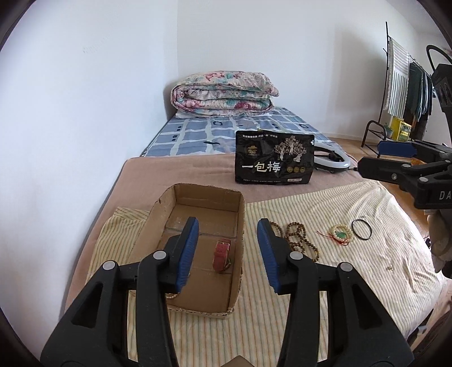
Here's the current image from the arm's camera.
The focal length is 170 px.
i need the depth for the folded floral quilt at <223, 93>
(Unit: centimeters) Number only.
108.0
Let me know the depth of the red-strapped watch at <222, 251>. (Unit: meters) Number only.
0.259
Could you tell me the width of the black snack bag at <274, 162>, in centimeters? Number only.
15.3
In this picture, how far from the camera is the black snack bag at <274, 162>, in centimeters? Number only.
48.3
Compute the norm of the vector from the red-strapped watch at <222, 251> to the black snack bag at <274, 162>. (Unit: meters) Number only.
0.311
